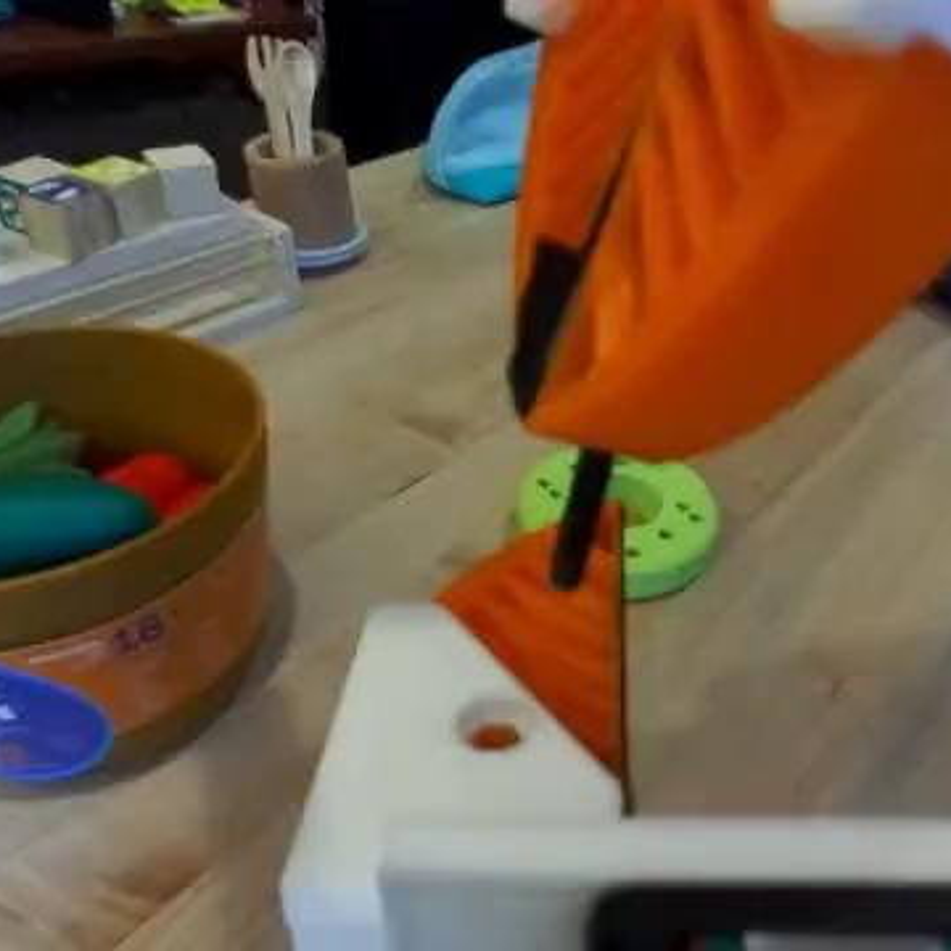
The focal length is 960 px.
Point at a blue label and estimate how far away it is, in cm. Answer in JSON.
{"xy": [6, 722], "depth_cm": 27.7}
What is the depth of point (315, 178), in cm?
57.4
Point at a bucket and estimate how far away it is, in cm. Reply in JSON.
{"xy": [59, 669], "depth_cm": 26.7}
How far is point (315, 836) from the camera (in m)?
0.141
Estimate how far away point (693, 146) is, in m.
0.091
